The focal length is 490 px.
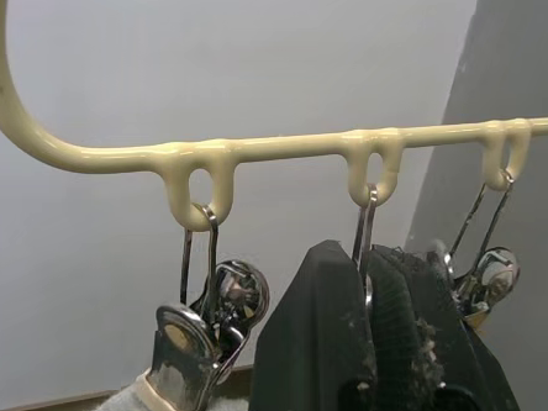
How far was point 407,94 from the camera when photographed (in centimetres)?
74.7

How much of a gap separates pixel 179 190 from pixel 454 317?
2.52 inches

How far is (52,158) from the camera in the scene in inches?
4.01

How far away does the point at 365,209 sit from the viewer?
12.2cm

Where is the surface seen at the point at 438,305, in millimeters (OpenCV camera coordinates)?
(25, 16, 73)

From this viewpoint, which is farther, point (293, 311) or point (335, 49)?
point (335, 49)

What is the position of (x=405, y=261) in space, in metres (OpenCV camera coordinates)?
(0.023, 0.010, 0.085)

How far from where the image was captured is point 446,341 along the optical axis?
0.066 metres

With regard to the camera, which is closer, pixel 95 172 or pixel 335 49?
pixel 95 172

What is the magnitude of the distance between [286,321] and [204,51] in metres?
0.581

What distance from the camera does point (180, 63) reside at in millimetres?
608

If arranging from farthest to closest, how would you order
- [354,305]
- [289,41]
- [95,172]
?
[289,41], [95,172], [354,305]

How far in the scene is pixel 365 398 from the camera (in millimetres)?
62

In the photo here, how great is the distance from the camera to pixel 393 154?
0.117m

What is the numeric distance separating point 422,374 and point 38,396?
91.3 cm

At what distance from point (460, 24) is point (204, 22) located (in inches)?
15.18

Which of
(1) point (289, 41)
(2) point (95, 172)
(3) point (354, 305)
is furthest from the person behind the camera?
(1) point (289, 41)

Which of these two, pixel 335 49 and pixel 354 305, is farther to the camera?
pixel 335 49

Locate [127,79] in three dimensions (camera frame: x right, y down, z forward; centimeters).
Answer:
(-17.2, -14.8, 59.6)

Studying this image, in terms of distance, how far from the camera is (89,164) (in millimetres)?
104

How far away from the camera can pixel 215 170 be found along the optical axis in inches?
4.30

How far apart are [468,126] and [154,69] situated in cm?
53.0

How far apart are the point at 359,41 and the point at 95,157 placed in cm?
62.5
